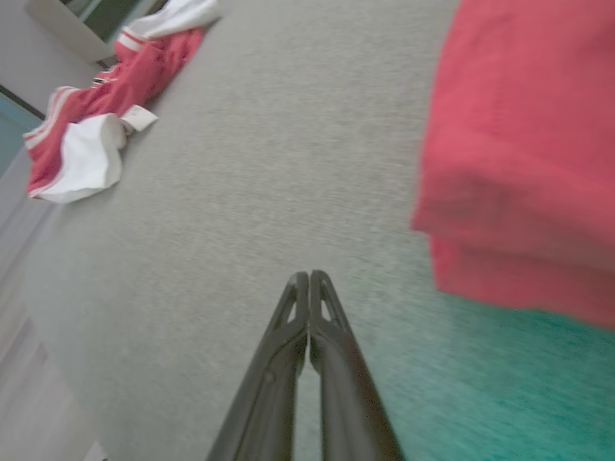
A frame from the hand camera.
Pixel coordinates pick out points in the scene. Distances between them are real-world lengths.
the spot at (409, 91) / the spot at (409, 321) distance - 113 mm
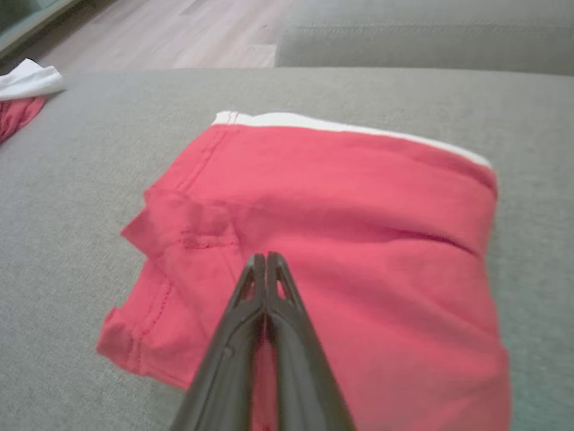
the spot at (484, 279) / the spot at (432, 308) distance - 28 mm
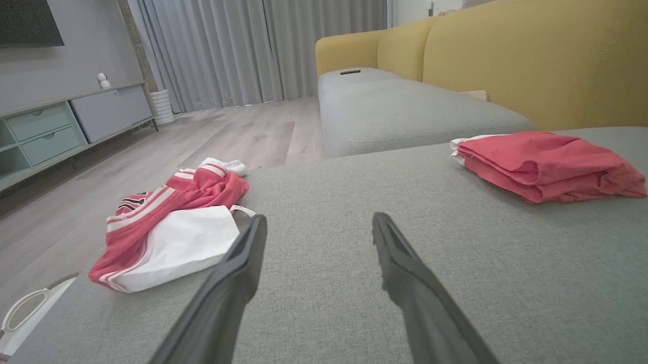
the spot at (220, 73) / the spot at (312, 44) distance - 1305 mm
